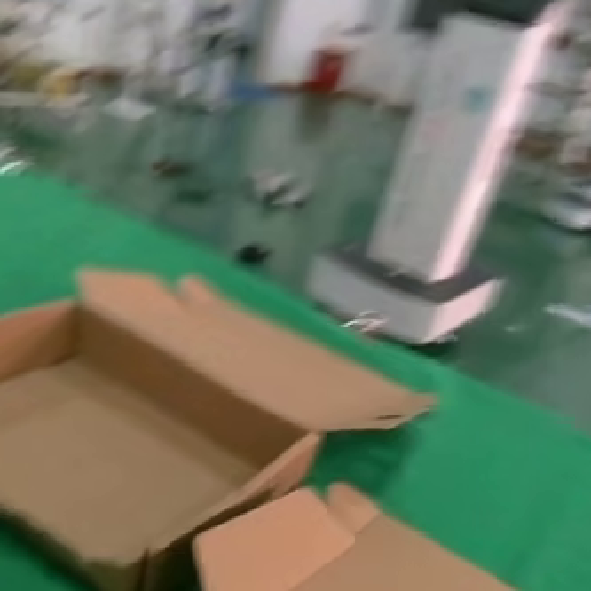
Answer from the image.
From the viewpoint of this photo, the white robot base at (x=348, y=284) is 95.5 inches away.
